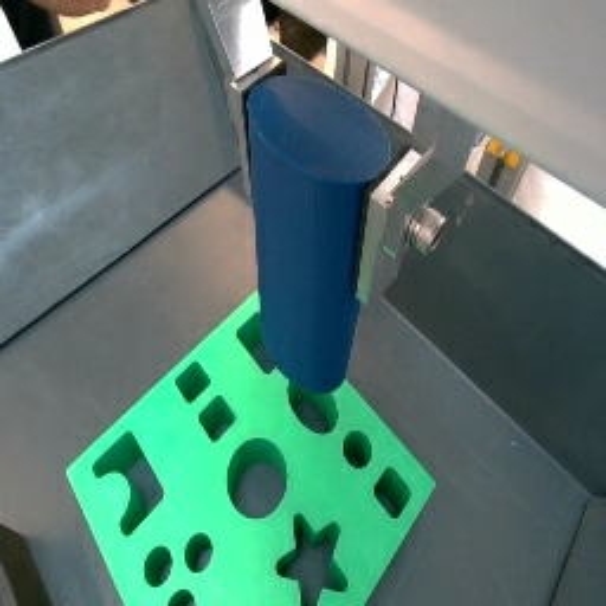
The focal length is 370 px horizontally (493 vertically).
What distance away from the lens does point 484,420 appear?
0.405 meters

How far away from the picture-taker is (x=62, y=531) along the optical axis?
34.3cm

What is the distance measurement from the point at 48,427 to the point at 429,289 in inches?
16.97

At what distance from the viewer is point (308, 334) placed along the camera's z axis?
0.152 metres

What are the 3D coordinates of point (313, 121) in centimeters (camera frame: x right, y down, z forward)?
(0.6, -4.6, 12.5)

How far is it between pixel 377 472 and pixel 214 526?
0.472 feet

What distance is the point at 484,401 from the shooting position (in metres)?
0.415

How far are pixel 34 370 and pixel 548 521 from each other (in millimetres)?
559

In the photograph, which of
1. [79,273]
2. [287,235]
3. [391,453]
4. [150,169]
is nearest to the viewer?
[287,235]

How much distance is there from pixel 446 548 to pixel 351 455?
0.107 metres

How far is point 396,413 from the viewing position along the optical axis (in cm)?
40.6

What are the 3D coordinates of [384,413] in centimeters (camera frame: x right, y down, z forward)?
(9.7, 9.1, 40.6)

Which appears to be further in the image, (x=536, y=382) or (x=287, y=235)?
(x=536, y=382)

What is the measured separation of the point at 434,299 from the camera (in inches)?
16.56

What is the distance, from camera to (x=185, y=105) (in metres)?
0.543

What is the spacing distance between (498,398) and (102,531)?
1.322 feet

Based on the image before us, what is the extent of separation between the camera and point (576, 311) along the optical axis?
32.0 cm

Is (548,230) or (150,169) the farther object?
(150,169)

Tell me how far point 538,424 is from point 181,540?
36.3 cm

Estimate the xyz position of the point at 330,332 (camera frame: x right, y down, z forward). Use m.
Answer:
(0.014, 0.009, 0.152)

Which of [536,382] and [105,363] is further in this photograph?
[105,363]

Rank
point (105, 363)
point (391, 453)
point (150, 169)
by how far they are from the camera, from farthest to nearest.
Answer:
1. point (150, 169)
2. point (105, 363)
3. point (391, 453)

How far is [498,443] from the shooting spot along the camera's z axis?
1.289 feet
